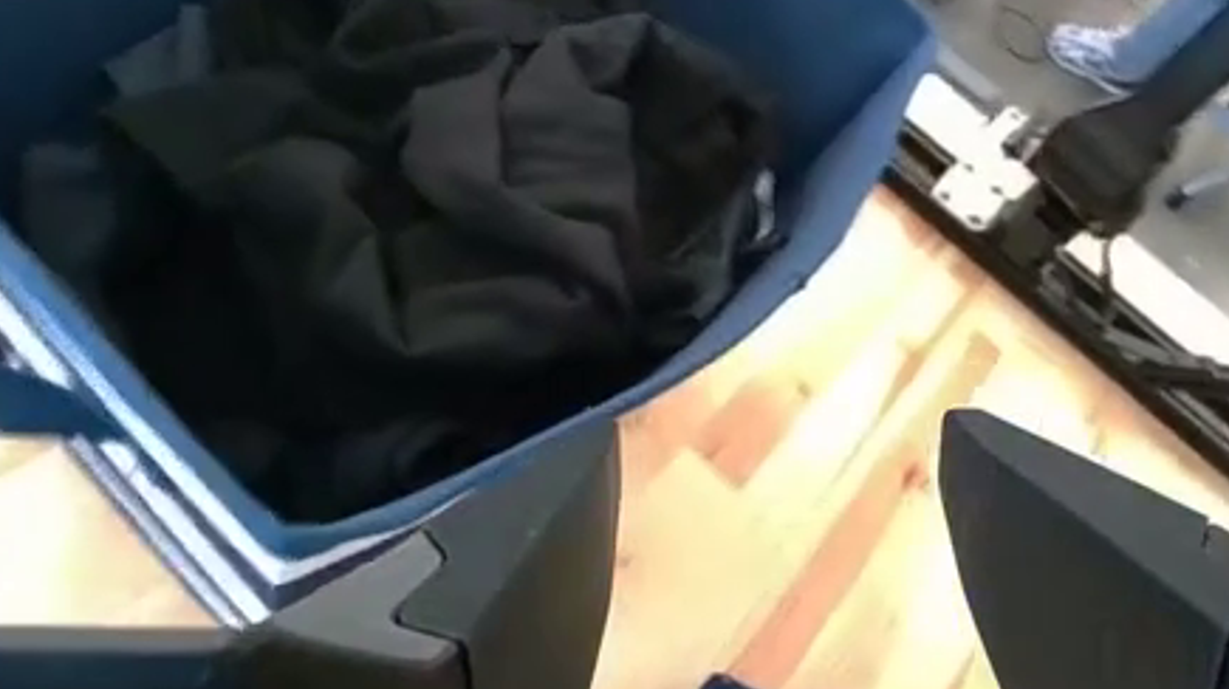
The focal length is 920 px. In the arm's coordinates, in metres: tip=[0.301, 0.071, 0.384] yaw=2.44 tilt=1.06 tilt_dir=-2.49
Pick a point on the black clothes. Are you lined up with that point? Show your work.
Black clothes: pixel (442, 145)
Going straight down, the gripper lands: below the image
Error right in the image ≈ -0.048 m
Error up in the image ≈ 0.216 m
Image right, in the arm's axes = (cos(yaw), sin(yaw)) = (cos(2.44), sin(2.44)) = (-0.764, 0.645)
Image up, in the arm's axes = (-sin(yaw), cos(yaw)) = (-0.645, -0.764)
Move = error right × image right + error up × image up = -0.048 × (-0.764, 0.645) + 0.216 × (-0.645, -0.764) = (-0.103, -0.196) m
Target = tip + move = (0.301, 0.071) + (-0.103, -0.196) = (0.198, -0.125) m
Distance to move = √((-0.103)² + (-0.196)²) = 0.221 m
Lined up (within 0.02 m)? 0.221 ≥ 0.02, so no
